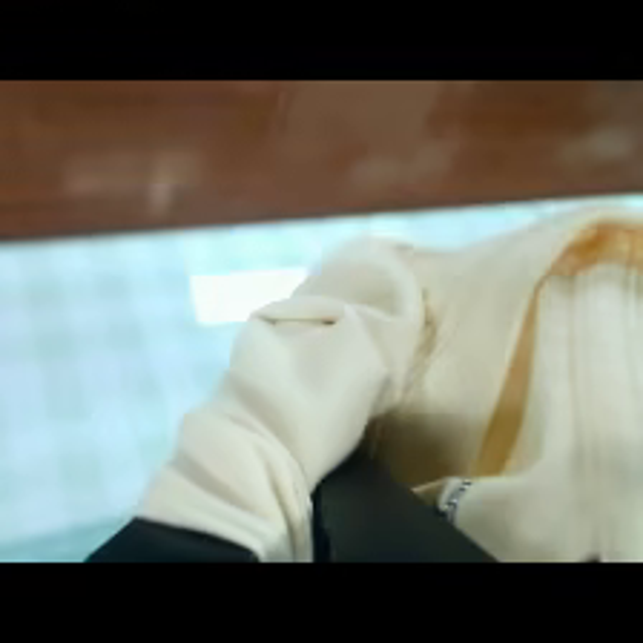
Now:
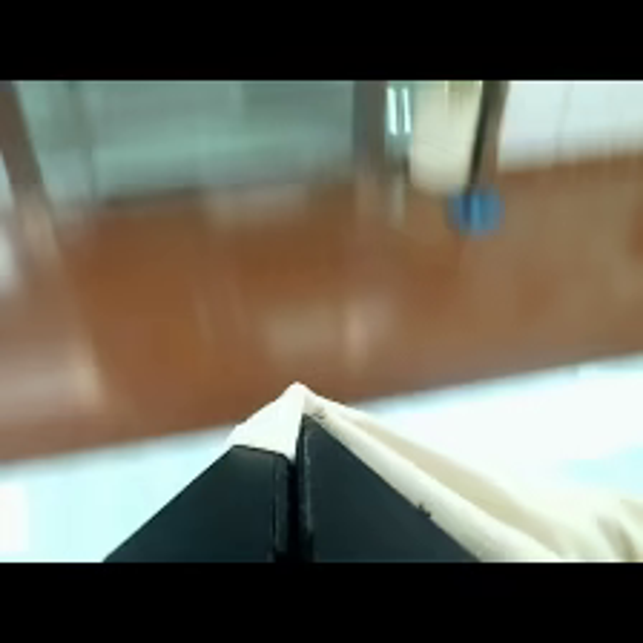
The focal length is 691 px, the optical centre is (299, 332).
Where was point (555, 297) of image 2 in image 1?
[370, 139]
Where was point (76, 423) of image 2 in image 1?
out of view
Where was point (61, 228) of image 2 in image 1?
out of view
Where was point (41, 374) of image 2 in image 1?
out of view
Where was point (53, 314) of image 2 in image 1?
out of view
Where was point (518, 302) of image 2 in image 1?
[334, 140]
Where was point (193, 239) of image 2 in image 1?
out of view
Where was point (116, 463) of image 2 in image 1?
out of view
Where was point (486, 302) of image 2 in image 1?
[303, 135]
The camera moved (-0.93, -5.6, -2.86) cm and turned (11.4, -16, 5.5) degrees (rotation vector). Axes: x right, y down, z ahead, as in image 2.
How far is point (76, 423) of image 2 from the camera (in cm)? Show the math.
In image 1: out of view, so can't triangulate
Estimated depth ≈ 90.5 cm
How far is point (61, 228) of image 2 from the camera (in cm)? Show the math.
In image 1: out of view, so can't triangulate
Estimated depth ≈ 124.0 cm
